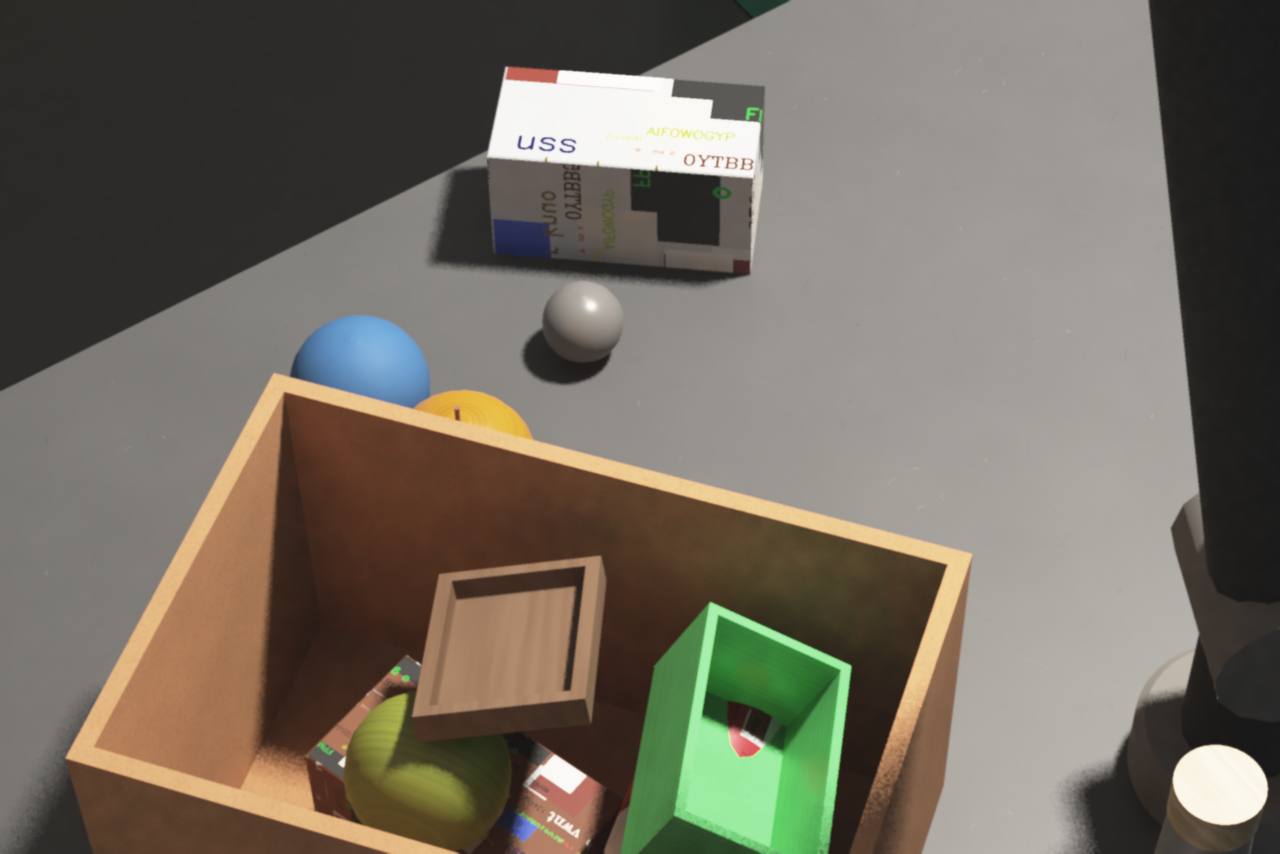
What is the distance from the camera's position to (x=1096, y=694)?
135.6 cm

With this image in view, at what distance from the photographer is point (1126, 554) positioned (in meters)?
1.405

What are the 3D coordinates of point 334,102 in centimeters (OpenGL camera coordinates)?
(-27.6, 29.4, -273.1)

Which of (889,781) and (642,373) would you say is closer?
(889,781)

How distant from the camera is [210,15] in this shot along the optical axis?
2.805 meters

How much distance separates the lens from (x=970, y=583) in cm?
139.5

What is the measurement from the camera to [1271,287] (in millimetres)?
1034

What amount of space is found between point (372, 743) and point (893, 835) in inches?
8.13

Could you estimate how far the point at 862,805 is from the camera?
1.317m

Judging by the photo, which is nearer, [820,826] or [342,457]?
[820,826]

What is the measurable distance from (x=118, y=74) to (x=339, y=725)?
1599 millimetres

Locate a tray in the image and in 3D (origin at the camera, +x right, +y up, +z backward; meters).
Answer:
(511,650), at (-0.051, -0.089, -1.207)

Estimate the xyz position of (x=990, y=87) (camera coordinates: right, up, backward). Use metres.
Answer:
(0.186, 0.180, -1.600)

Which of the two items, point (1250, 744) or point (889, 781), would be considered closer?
point (889, 781)

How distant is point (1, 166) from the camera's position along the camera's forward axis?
2685mm

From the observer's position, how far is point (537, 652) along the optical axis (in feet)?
3.946

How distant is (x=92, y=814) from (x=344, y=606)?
222 millimetres

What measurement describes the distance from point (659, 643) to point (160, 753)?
22.2cm
